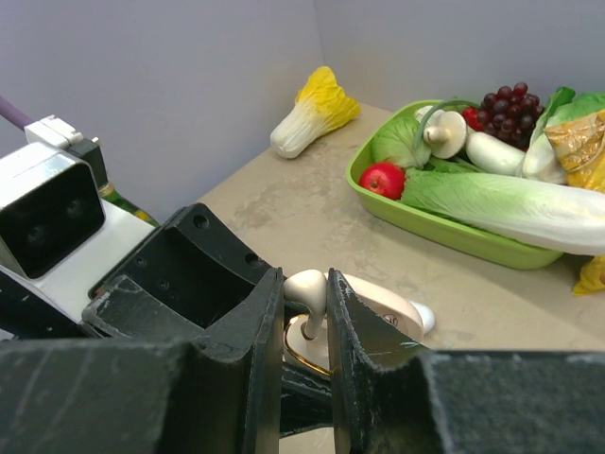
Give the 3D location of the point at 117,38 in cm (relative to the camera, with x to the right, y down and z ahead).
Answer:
(-30.9, -31.3, 59.1)

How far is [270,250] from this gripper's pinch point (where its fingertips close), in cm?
49.8

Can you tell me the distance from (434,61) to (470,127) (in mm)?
155

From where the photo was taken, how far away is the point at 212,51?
0.703m

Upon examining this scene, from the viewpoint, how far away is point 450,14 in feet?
1.996

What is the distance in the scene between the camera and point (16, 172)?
136 mm

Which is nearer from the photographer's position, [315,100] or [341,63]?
[315,100]

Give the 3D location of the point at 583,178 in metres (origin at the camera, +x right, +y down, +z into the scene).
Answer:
(0.320, -0.064, 0.429)

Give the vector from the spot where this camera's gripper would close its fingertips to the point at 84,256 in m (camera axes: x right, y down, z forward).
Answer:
(-0.101, -0.007, 0.017)

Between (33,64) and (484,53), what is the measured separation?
2.286 ft

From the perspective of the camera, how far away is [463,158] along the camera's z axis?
621mm

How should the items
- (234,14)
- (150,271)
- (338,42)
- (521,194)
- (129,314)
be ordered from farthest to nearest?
1. (338,42)
2. (234,14)
3. (521,194)
4. (150,271)
5. (129,314)

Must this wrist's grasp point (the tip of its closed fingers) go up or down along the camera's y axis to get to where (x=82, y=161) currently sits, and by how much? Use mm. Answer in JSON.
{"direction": "up", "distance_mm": 47}

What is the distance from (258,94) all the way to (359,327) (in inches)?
31.53

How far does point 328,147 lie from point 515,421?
31.45 inches

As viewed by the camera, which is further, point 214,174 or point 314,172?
point 214,174

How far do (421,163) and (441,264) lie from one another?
17.7 cm

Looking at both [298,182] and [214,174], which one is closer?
[298,182]

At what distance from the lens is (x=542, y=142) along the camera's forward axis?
1.562 ft

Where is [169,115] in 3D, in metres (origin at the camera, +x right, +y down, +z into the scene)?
(-0.266, -0.221, 0.701)

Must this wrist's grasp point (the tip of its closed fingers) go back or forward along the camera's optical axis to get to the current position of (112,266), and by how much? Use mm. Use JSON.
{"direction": "forward", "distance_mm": 22}

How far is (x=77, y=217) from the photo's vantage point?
15.8cm

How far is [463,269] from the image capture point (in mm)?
537

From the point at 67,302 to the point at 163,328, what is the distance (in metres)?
0.046

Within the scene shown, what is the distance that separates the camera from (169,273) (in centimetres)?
17.7

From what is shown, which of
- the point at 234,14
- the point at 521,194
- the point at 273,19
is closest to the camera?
the point at 521,194

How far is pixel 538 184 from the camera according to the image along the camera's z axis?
427mm
